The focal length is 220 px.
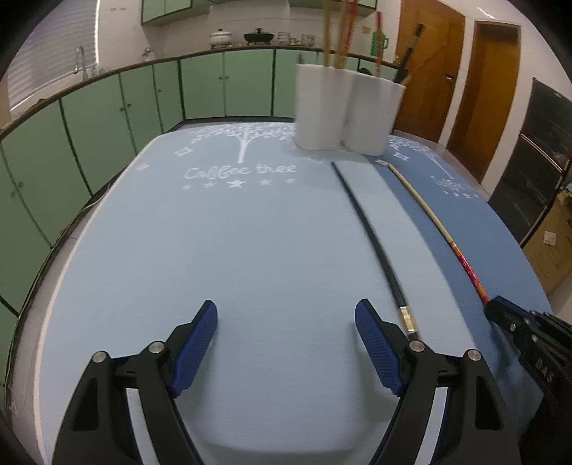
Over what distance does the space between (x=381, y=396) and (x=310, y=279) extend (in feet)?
0.303

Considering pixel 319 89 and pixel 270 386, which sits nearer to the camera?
pixel 270 386

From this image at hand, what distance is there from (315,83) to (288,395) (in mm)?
308

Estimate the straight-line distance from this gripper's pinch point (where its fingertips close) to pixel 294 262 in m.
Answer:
0.036

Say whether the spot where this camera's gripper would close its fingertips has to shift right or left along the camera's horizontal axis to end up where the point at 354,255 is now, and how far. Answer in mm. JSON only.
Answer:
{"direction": "right", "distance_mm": 53}

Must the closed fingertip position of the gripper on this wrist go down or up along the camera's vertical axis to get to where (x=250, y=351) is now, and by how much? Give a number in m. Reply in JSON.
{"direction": "down", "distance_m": 0.027}

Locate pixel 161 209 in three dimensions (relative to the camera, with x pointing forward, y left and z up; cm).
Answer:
(19.1, 12.4, 3.4)

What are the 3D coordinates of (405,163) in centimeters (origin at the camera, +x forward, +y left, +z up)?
(29.7, -19.0, 12.7)

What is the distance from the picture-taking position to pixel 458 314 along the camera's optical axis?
0.425 feet

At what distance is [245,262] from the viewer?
0.157m

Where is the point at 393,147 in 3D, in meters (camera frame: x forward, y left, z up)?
(0.340, -0.196, 0.175)

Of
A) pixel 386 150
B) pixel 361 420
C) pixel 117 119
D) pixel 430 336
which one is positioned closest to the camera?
pixel 361 420

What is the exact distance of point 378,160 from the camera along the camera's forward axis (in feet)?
0.948

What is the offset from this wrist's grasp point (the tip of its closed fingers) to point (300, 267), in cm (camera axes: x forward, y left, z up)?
(2.6, -1.0, 1.8)

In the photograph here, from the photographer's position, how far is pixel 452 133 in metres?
1.952

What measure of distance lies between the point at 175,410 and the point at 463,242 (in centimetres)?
27.6

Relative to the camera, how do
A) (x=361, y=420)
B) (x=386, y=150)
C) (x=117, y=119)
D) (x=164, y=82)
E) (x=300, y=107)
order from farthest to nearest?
1. (x=164, y=82)
2. (x=117, y=119)
3. (x=386, y=150)
4. (x=300, y=107)
5. (x=361, y=420)

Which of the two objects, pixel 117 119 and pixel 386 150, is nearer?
pixel 386 150

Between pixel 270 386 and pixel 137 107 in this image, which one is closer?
pixel 270 386

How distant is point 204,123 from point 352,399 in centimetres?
240.3

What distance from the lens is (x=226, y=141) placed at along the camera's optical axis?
30.1 cm

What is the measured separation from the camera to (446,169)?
12.41 inches

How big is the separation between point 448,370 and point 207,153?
1.071 ft

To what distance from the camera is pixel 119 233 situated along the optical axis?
167 millimetres

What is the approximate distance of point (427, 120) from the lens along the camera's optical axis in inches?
80.12

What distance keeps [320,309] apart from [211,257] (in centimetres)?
8.8

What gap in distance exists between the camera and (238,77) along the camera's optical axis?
1559mm
